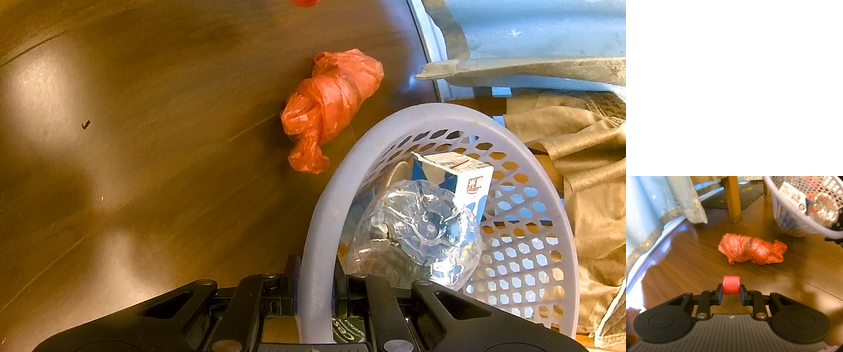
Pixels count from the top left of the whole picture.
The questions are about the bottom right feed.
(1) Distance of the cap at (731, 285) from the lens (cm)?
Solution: The camera sees the cap at (731, 285) at a depth of 14.1 cm.
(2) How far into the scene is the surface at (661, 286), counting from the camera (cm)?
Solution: In camera coordinates, the surface at (661, 286) has a depth of 26.3 cm.
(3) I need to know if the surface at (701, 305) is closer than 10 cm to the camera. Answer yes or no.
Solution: Yes.
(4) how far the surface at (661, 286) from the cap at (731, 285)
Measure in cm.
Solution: The actual distance between the surface at (661, 286) and the cap at (731, 285) is close to 26.5 cm.
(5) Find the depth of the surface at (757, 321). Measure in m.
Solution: The distance from the camera to the surface at (757, 321) is 0.054 m.
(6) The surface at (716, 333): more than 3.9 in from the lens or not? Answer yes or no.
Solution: No.
